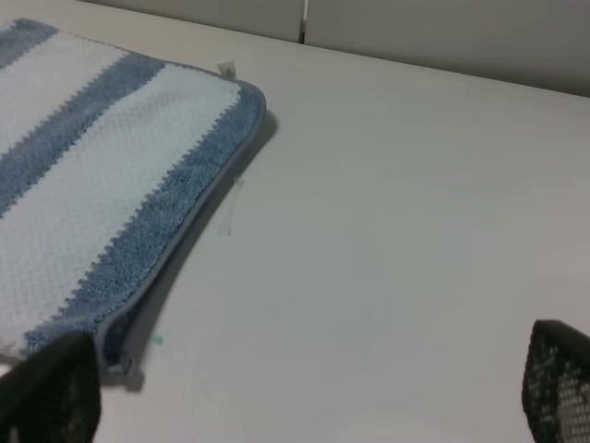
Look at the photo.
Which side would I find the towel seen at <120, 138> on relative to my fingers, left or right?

left

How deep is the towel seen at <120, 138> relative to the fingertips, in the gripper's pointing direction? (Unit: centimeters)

40.5 cm

